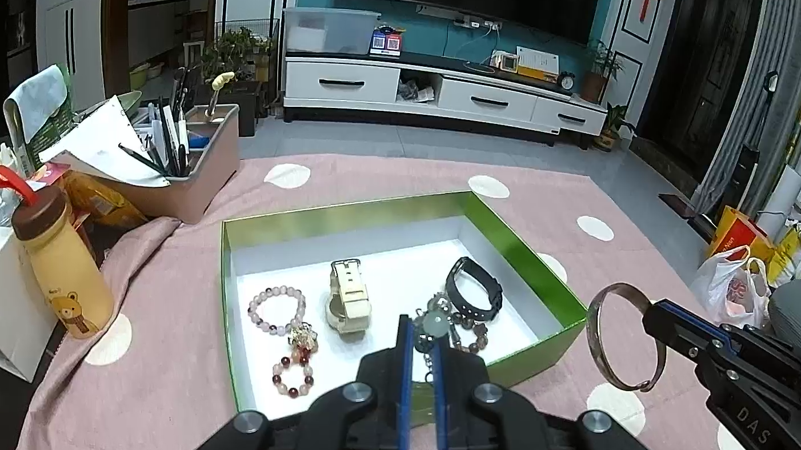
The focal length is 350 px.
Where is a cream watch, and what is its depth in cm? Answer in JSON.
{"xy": [348, 309], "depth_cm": 26.4}
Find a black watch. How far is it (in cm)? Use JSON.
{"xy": [465, 265], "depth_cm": 38.2}
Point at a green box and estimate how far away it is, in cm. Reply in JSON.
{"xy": [294, 237], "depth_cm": 33.2}
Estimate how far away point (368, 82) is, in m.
1.697
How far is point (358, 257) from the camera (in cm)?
38.5
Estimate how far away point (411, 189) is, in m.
0.528
